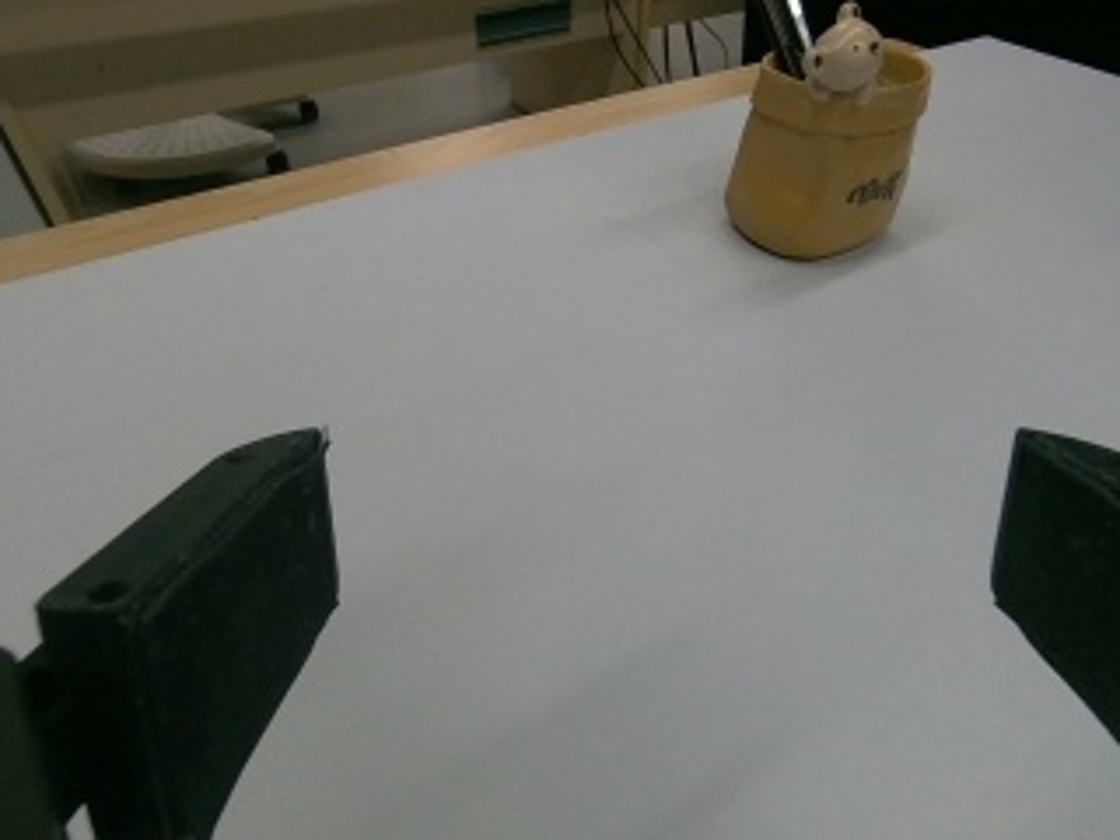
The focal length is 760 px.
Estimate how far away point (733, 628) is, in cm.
21.0
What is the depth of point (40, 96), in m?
1.145
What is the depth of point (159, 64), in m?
1.215
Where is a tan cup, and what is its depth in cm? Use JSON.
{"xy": [817, 176], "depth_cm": 32.9}
